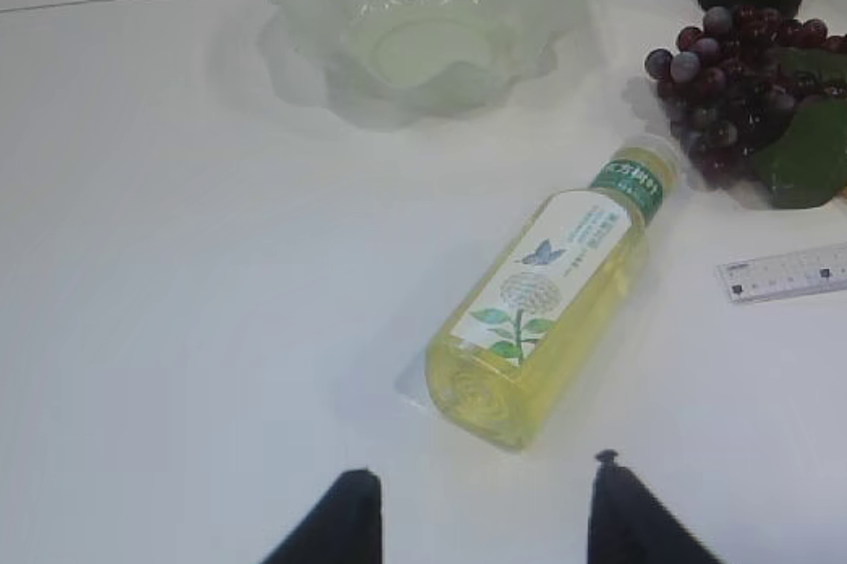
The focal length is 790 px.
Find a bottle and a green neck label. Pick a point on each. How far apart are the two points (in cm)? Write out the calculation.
Bottle: pixel (504, 358), depth ≈ 35.5 cm
Green neck label: pixel (622, 175), depth ≈ 44.5 cm
Difference in the image plane ≈ 12.0 cm
Depth difference = 44.5 - 35.5 = 9.0 cm
Distance = √(difference in the image plane² + depth difference²) = √(12.0² + 9.0²) = 15.0 cm
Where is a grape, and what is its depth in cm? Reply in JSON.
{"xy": [687, 65], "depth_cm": 49.8}
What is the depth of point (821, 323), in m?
0.442
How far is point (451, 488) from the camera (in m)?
0.386
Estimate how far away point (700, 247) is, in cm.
47.9
